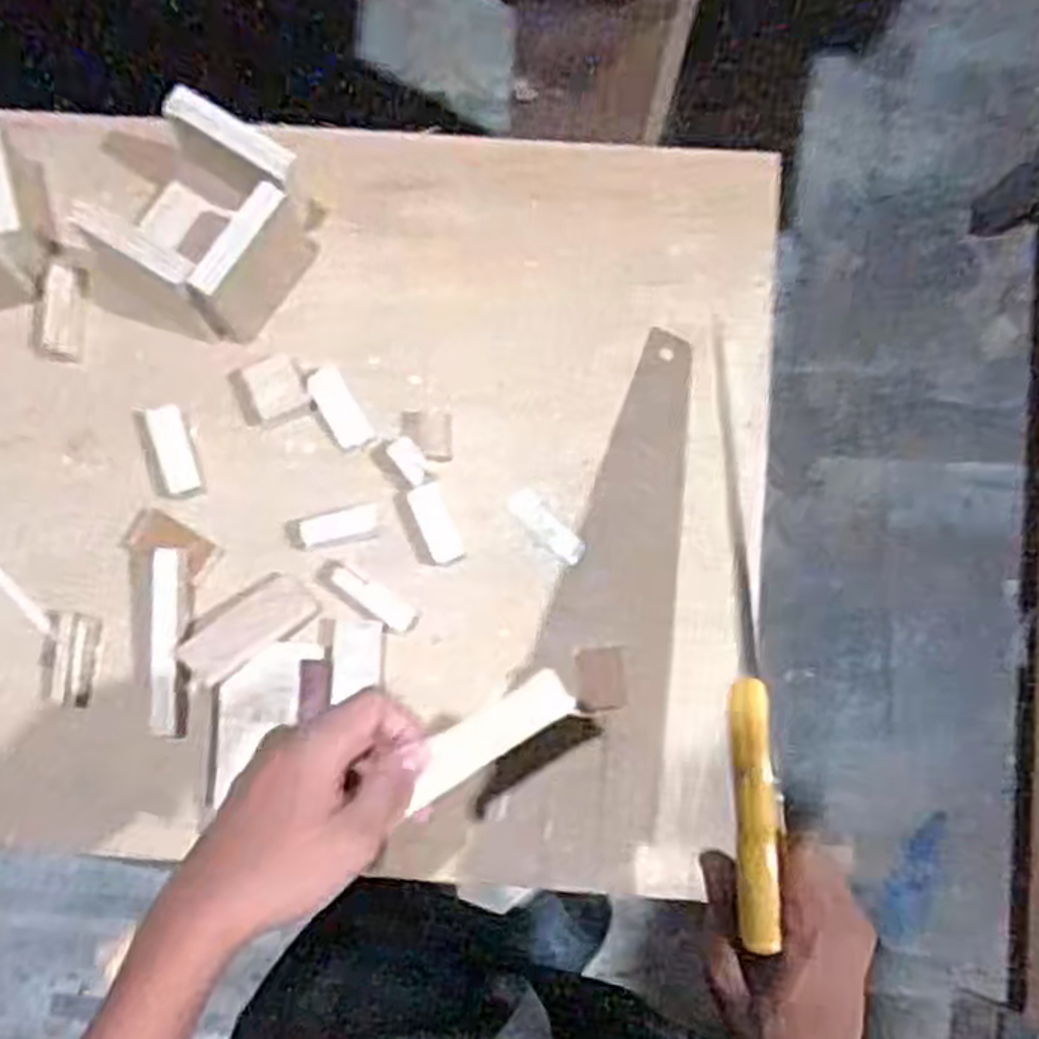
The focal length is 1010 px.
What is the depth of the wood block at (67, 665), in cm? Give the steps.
Endpoints: (76, 612), (63, 706)
Real size ≈ 6.5 cm
Size in the image = √((76 - 63)² + (706 - 612)²) = 95 px
Distance from the camera = focal length · real size / size in the image = 1010 · 6.5 / 95 = 69.1 cm
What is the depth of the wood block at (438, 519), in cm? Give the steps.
Endpoints: (417, 486), (451, 565)
Real size ≈ 5.9 cm
Size in the image = √((451 - 417)² + (565 - 486)²) = 86 px
Distance from the camera = focal length · real size / size in the image = 1010 · 5.9 / 86 = 69.3 cm
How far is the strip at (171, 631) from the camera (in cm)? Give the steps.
Endpoints: (171, 547), (166, 738)
Real size ≈ 13.0 cm
Size in the image = √((171 - 166)² + (738 - 547)²) = 191 px
Distance from the camera = focal length · real size / size in the image = 1010 · 13.0 / 191 = 68.7 cm
